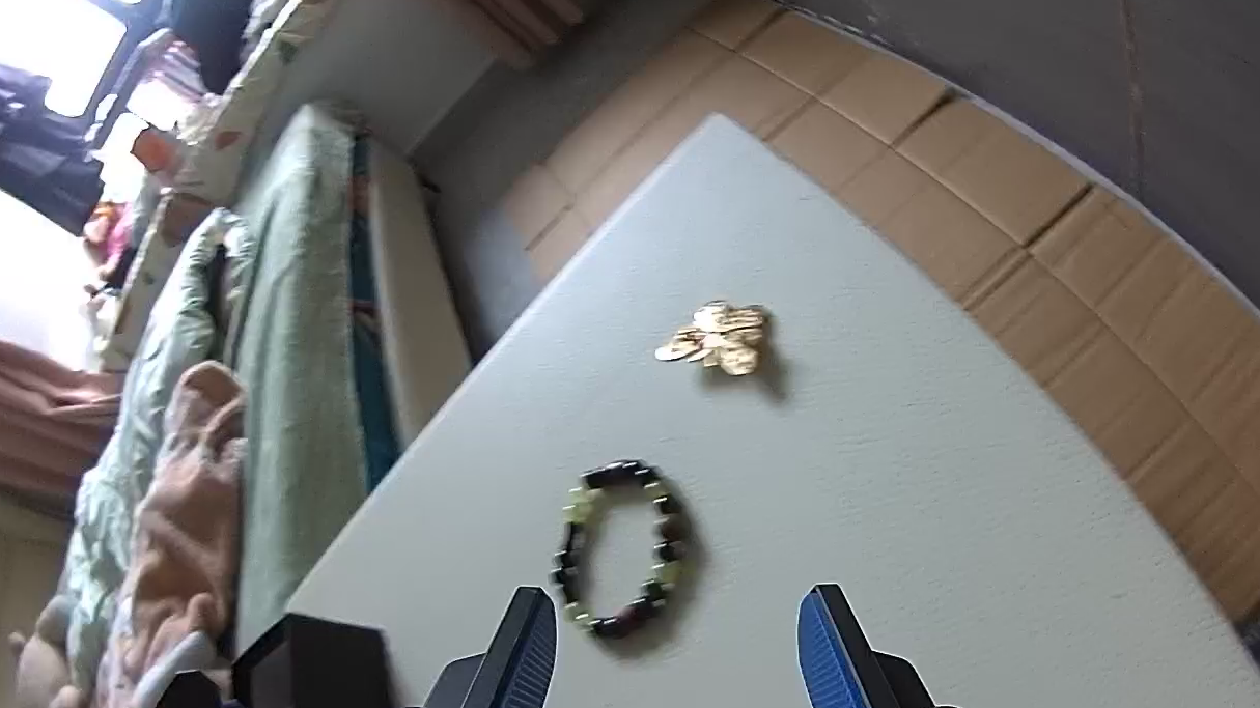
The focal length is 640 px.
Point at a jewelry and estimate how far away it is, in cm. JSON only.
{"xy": [619, 474], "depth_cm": 24.1}
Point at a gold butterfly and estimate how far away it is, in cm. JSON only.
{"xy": [723, 334], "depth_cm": 22.7}
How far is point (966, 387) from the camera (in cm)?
17.1
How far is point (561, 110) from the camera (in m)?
1.281
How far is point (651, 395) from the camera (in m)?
0.247
